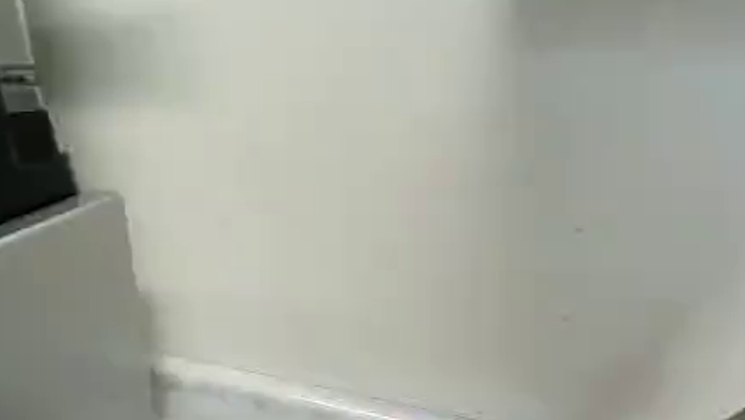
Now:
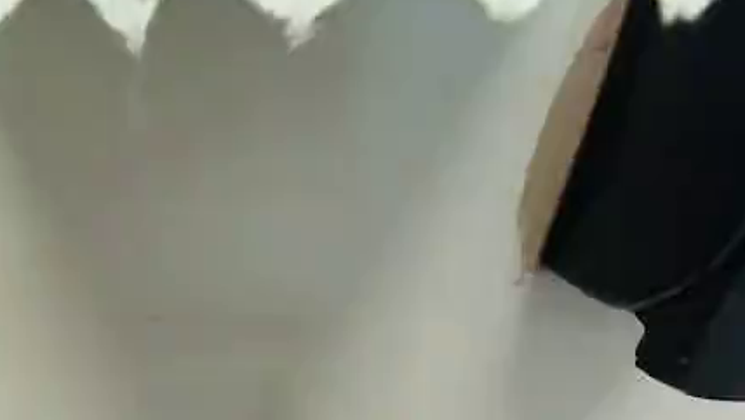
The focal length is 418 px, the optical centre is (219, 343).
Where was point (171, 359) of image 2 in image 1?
[570, 274]
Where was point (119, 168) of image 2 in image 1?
[616, 79]
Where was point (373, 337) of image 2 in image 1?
out of view
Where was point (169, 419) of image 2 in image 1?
[533, 337]
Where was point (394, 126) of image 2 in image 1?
out of view
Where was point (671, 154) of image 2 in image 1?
out of view
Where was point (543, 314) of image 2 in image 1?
out of view
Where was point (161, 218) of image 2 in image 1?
[635, 129]
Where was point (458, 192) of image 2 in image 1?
out of view
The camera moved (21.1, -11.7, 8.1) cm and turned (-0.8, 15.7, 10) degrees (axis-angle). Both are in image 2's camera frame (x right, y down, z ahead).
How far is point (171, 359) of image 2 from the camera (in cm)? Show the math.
In image 1: (570, 274)
Lens distortion: small
With the camera's turn undone = (570, 274) rotated by (0.8, -15.7, -10) degrees = (395, 238)
Parallax in x = 395 - 171 = 224 px
Pixels from centre = 395 - 219 = 176 px
Depth = (focal length * move right - pixels from centre * move ahead) / parallax = (418 * 21.1 - 176 * 8.1) / 224 = (8819.8 - 1425.6) / 224 = 7394.2 / 224 = 33.0 cm
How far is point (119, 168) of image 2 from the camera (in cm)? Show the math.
In image 1: (616, 79)
Lens distortion: too large to triangulate
Depth ≈ 24.8 cm
